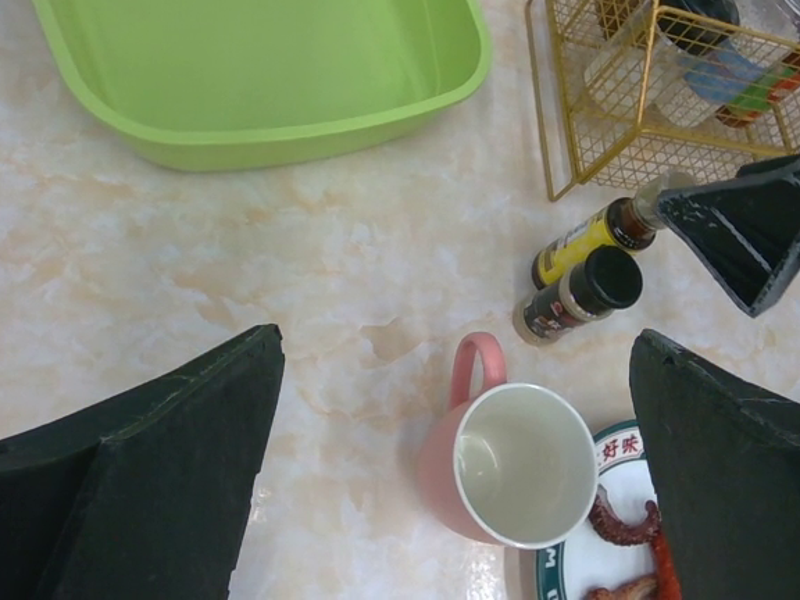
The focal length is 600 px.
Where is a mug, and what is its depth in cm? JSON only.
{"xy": [507, 478], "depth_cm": 37.5}
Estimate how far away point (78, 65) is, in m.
0.357
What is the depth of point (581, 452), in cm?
32.5
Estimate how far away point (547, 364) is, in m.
0.447
